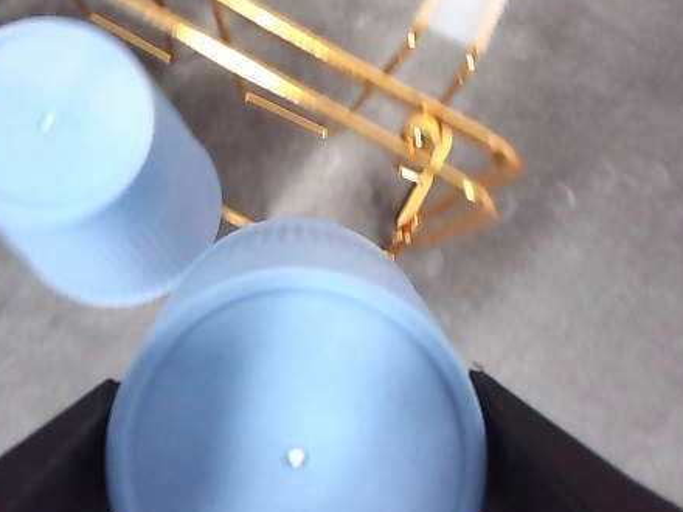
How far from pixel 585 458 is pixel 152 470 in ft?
0.19

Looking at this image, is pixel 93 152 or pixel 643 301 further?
pixel 643 301

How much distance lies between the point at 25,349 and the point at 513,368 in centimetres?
22.3

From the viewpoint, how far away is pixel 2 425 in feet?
1.03

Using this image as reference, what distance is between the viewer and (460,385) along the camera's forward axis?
0.10 meters

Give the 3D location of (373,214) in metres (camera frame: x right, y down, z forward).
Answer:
(0.015, -0.019, 0.326)

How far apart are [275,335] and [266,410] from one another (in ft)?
0.04

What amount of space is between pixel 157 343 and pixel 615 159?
0.943 ft

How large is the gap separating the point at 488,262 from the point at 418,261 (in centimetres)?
3.2

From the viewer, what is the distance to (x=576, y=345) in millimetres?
331

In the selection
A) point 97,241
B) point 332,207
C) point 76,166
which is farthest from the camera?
point 332,207

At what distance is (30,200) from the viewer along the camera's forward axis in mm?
174

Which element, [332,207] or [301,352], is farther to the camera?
[332,207]

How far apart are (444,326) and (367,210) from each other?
64 millimetres

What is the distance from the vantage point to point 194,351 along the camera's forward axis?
0.10 metres

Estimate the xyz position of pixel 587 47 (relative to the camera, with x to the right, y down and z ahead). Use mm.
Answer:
(115, -98, 336)

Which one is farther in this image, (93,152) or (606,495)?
(93,152)

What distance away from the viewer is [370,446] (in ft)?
0.34

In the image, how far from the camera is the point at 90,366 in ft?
1.04

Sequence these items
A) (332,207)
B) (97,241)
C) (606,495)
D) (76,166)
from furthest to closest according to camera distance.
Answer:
1. (332,207)
2. (97,241)
3. (76,166)
4. (606,495)

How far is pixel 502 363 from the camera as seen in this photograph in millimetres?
329

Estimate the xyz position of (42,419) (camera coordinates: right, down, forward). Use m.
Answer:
(-0.136, 0.075, 0.314)

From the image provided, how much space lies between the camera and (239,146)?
323 mm
